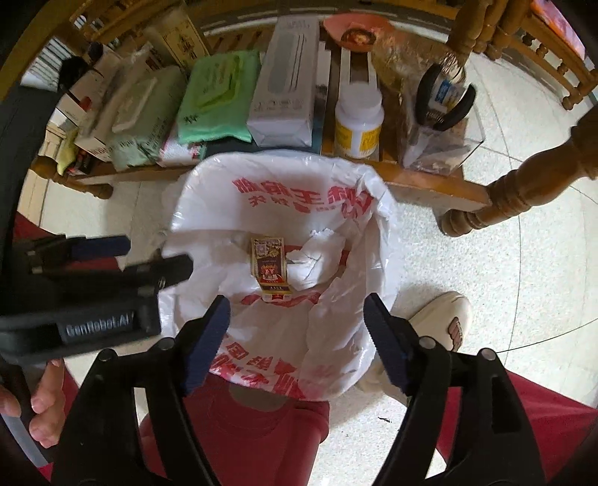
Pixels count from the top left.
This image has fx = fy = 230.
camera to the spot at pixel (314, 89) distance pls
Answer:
21.5 cm.
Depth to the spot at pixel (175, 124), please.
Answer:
27.7 cm.
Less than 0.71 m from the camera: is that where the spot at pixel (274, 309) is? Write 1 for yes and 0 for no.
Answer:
1
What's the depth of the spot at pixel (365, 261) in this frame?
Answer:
20.8 cm.
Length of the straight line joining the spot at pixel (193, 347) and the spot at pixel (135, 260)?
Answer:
55.7 cm.
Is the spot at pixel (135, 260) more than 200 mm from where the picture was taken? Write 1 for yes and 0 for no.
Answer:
1
